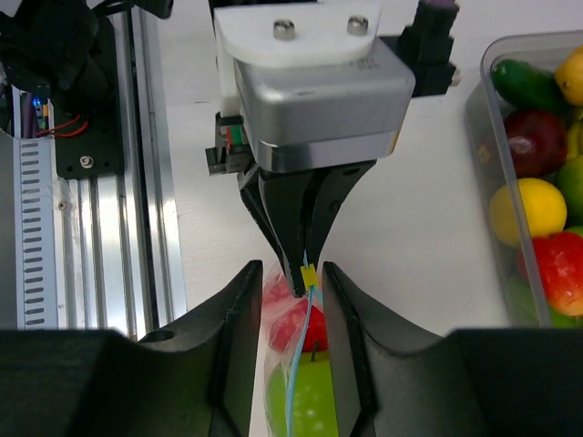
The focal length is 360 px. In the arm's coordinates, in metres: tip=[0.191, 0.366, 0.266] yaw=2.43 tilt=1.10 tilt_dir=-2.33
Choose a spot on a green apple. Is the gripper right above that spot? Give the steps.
Green apple: at (314, 409)
Going straight down, the gripper lands at: (273, 291)
Gap right in the picture ≈ 0.026 m
Gap up in the picture ≈ -0.086 m
Picture right, in the arm's axes = (cos(yaw), sin(yaw)) = (cos(2.43), sin(2.43)) = (-0.757, 0.653)
Picture up, in the arm's axes = (-sin(yaw), cos(yaw)) = (-0.653, -0.757)
Move = gap right × picture right + gap up × picture up = 0.026 × (-0.757, 0.653) + (-0.086) × (-0.653, -0.757) = (0.036, 0.082) m
New position = tip + move = (0.191, 0.366) + (0.036, 0.082) = (0.227, 0.448) m
Length of the move = √(0.036² + 0.082²) = 0.090 m
Lined up (within 0.02 m)? 0.090 ≥ 0.02, so no
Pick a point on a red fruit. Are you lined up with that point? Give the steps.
Red fruit: at (559, 250)
Going straight down, the gripper lands at: (273, 291)
Gap right in the picture ≈ 0.271 m
Gap up in the picture ≈ 0.033 m
Picture right, in the arm's axes = (cos(yaw), sin(yaw)) = (cos(2.43), sin(2.43)) = (-0.757, 0.653)
Picture up, in the arm's axes = (-sin(yaw), cos(yaw)) = (-0.653, -0.757)
Move = gap right × picture right + gap up × picture up = 0.271 × (-0.757, 0.653) + 0.033 × (-0.653, -0.757) = (-0.227, 0.152) m
New position = tip + move = (0.191, 0.366) + (-0.227, 0.152) = (-0.036, 0.518) m
Length of the move = √((-0.227)² + 0.152²) = 0.273 m
Lined up (within 0.02 m)? 0.273 ≥ 0.02, so no
